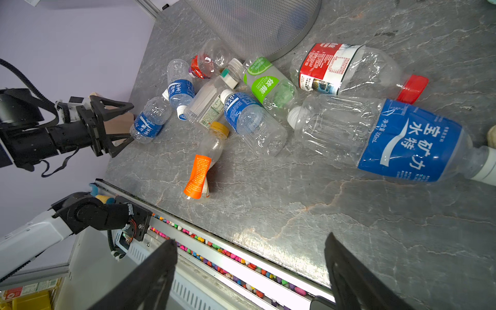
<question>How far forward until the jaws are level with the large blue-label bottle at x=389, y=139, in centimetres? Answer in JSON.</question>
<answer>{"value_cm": 11.8}</answer>
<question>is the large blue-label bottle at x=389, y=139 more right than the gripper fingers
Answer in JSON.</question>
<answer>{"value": true}</answer>
